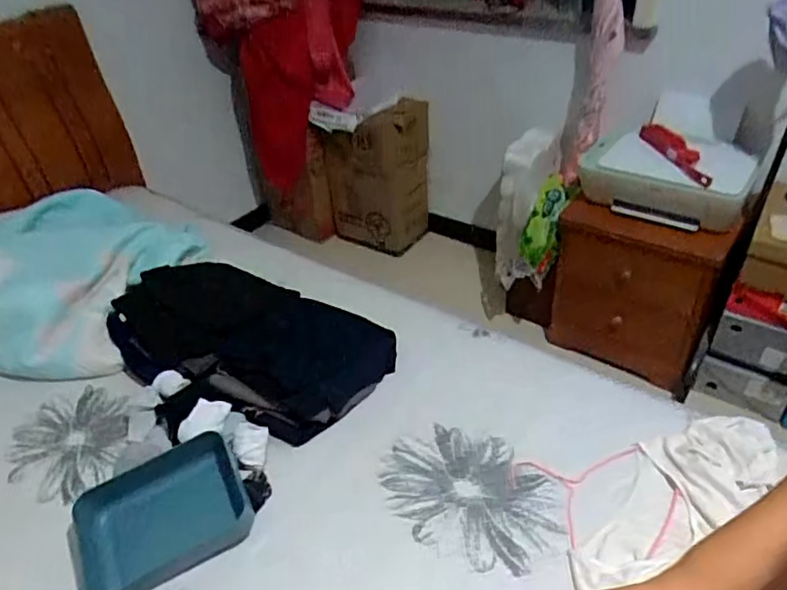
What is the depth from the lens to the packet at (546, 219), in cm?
170.6
